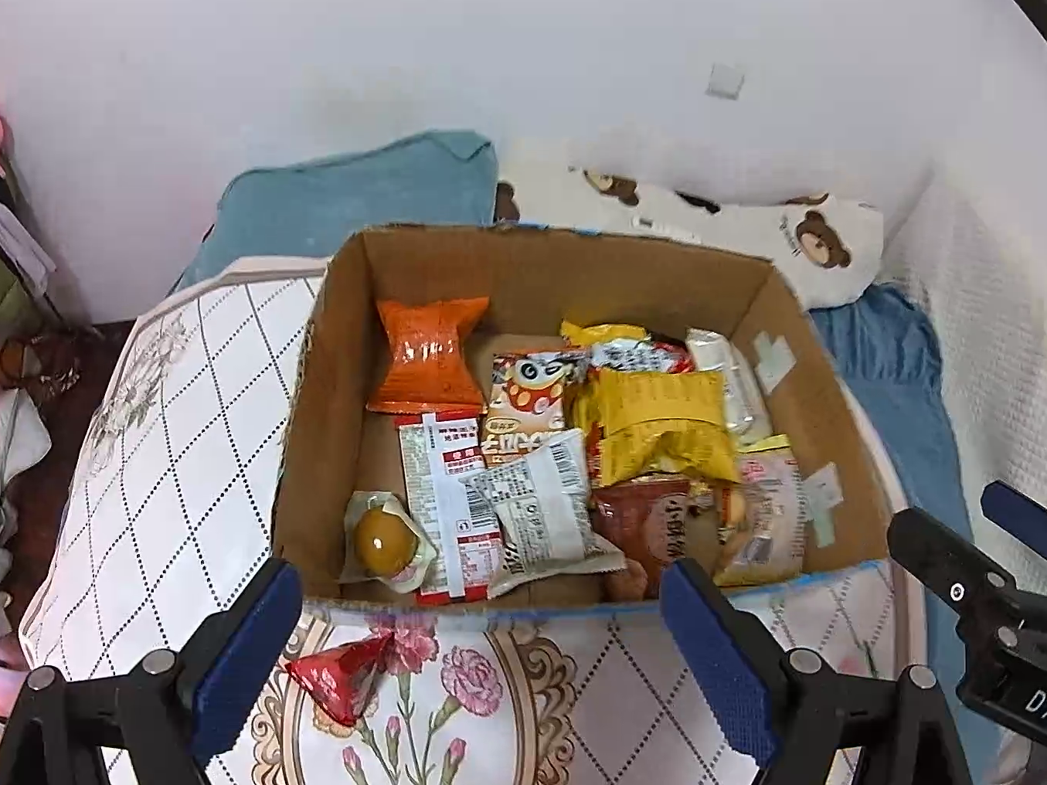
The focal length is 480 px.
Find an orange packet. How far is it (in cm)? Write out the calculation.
Pixel: (430, 378)
Edge pixels: (425, 412), (429, 303)
Apparent span = √((429 - 425)² + (412 - 303)²) = 109 px
True span ≈ 7.6 cm
Distance from the camera = focal length · true span / apparent span = 480 · 7.6 / 109 = 33.5 cm
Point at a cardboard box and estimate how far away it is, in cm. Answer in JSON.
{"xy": [537, 277], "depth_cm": 31.8}
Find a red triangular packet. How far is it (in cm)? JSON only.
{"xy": [340, 678], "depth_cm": 22.5}
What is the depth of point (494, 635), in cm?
26.1
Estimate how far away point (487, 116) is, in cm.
85.2
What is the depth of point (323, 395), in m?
0.25
